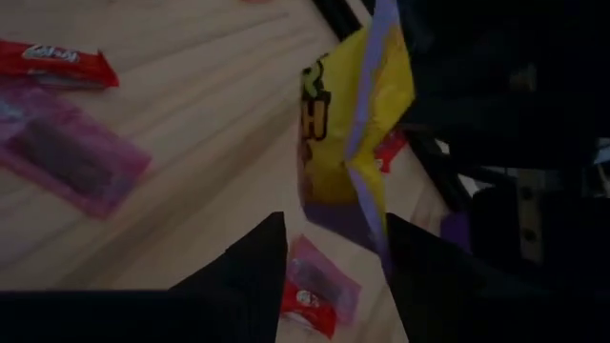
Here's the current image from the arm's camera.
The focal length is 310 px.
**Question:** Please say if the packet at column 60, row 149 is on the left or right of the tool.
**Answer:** Left

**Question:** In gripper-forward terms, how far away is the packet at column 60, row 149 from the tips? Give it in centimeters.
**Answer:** ~12.9 cm

